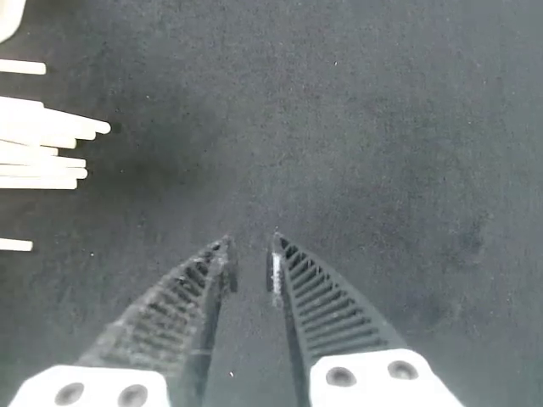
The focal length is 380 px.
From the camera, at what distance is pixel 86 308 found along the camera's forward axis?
0.621 ft

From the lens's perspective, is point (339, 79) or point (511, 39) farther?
point (511, 39)

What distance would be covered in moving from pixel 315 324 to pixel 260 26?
18.9cm

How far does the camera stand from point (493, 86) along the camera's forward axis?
263mm

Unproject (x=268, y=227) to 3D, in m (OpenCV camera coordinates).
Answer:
(0.001, 0.016, 0.215)

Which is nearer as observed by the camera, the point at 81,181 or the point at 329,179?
the point at 81,181

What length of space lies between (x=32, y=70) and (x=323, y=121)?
15.8cm

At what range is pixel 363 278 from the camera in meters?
0.225

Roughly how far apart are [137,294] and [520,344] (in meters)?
0.235

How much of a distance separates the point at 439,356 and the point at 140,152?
0.208 meters

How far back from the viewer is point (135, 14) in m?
0.213

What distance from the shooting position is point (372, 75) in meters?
0.243

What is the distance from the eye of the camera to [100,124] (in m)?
0.200

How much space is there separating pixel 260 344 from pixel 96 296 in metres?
0.088

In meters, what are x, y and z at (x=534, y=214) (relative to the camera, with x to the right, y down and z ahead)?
(0.179, 0.010, 0.258)

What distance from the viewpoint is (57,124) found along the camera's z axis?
19.5 cm

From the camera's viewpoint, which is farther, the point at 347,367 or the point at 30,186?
the point at 30,186

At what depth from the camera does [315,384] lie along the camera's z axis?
78 millimetres

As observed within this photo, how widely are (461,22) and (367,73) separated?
0.084m

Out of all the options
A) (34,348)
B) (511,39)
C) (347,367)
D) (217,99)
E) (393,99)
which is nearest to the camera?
(347,367)

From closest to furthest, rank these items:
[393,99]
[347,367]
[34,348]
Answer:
[347,367]
[34,348]
[393,99]

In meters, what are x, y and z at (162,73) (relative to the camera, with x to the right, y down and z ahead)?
(-0.057, -0.069, 0.212)

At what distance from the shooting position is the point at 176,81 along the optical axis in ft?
0.700
